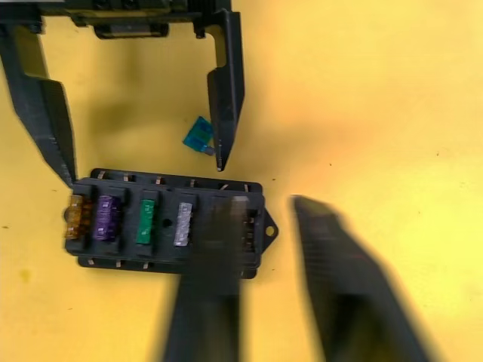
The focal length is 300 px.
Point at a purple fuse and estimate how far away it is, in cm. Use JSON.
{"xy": [108, 204], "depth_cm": 13.9}
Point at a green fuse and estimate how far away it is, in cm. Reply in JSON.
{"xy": [148, 204], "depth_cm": 14.2}
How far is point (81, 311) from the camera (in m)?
0.158
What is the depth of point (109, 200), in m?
0.139
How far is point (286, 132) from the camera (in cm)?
18.6
